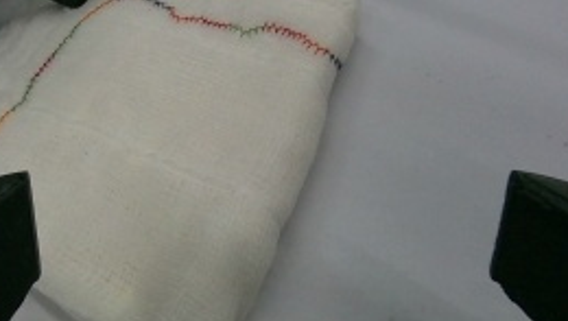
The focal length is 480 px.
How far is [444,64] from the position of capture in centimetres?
17.7

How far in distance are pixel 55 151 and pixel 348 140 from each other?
0.09m

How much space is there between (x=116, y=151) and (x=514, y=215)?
103 mm

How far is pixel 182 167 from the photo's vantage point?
5.27 inches

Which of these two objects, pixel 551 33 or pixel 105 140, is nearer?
pixel 105 140

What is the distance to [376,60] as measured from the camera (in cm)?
17.9

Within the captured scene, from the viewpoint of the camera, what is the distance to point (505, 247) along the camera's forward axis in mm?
92

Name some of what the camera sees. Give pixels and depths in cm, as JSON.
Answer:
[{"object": "towel", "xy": [173, 164], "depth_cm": 13.4}]

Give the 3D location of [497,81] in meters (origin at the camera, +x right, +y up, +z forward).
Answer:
(0.071, 0.027, 0.172)

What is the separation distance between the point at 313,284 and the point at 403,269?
0.03 m

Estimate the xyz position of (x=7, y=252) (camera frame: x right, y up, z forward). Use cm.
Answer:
(-4.7, -1.6, 7.5)

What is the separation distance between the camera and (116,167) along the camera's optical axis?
0.13 metres

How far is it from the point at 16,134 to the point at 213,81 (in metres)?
0.07

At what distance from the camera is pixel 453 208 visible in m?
0.15

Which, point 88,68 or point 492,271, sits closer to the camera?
point 492,271

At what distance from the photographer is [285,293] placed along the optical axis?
0.434ft

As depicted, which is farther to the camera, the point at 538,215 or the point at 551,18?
the point at 551,18

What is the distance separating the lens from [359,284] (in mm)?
134
